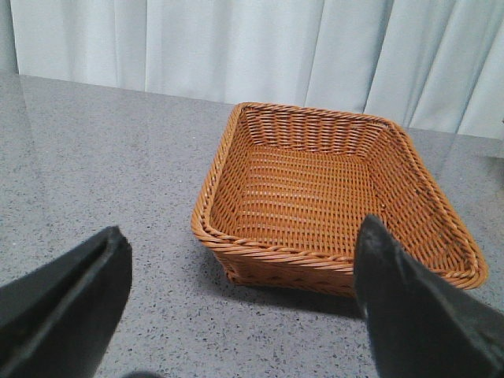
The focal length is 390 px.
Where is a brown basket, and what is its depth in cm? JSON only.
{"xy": [331, 198], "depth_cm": 48.1}
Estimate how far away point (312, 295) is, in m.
0.35
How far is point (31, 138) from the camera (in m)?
0.55
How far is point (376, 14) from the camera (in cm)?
66.6
